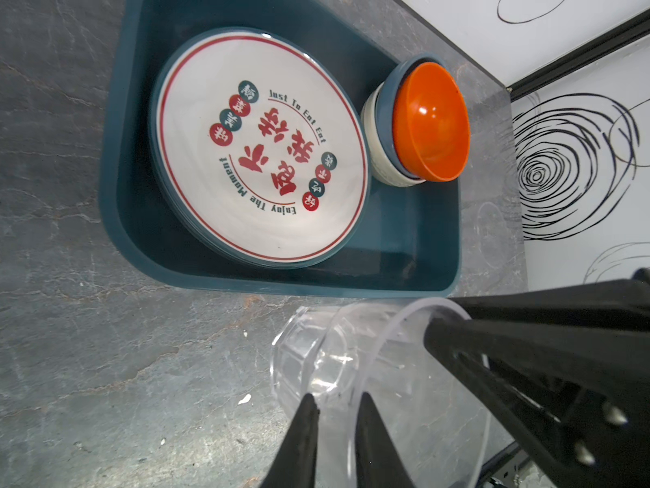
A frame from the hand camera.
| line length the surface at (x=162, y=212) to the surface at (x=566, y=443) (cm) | 27.6 |
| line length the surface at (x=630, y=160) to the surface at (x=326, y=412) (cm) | 76.9 |
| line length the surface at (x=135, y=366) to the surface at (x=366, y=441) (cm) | 21.4 |
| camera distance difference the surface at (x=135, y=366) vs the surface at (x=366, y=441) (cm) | 14.4 |
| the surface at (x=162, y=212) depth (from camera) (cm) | 23.0 |
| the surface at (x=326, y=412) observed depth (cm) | 8.8 |
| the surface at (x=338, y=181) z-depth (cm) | 29.1 |
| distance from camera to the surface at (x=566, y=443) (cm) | 9.8 |
